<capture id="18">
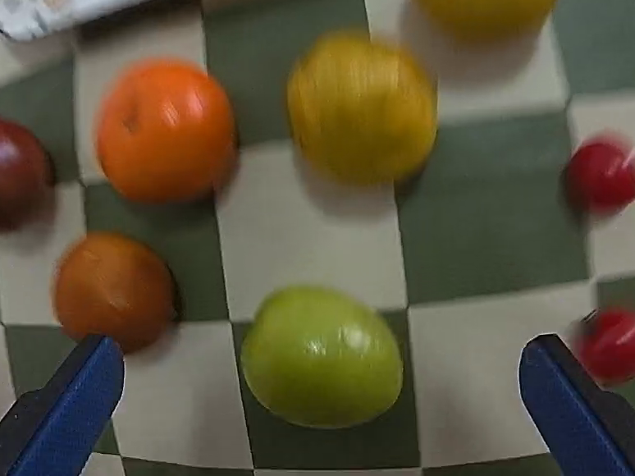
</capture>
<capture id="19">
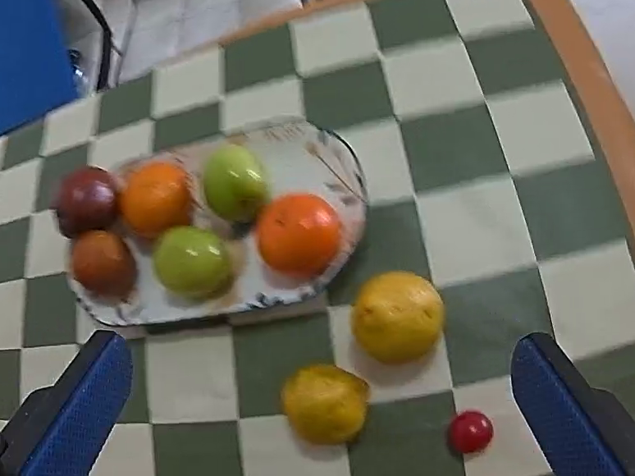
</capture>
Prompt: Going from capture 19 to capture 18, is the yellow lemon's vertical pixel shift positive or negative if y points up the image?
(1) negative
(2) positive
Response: 2

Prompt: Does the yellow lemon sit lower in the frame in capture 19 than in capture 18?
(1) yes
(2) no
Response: 1

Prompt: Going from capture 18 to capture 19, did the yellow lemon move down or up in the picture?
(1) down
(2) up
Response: 1

